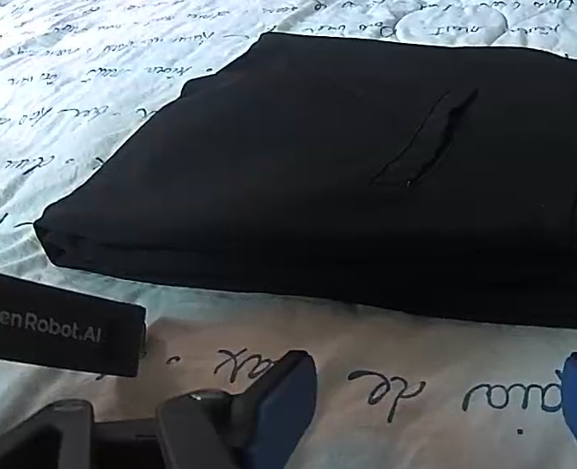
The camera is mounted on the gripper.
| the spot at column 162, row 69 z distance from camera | 466 millimeters. |
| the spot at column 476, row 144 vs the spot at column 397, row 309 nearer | The spot at column 397, row 309. |
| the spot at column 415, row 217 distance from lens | 208 millimeters. |
